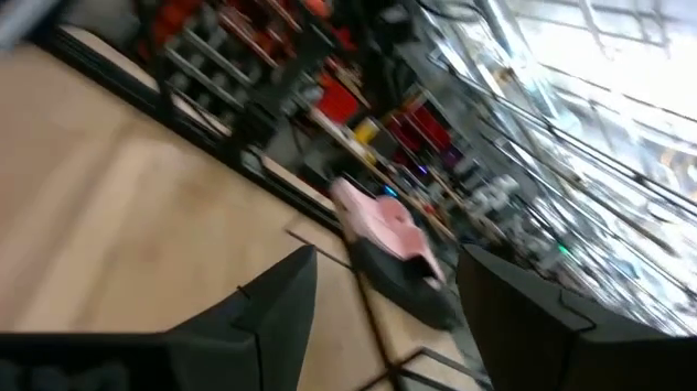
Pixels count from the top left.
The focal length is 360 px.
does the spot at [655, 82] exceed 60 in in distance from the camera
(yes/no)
yes
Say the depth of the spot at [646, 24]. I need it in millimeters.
approx. 3007 mm
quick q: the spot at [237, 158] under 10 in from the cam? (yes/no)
no
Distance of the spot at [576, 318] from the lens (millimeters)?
approx. 61 mm
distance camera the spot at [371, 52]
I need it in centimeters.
approx. 54.0 cm
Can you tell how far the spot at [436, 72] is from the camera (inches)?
approx. 188.4 in
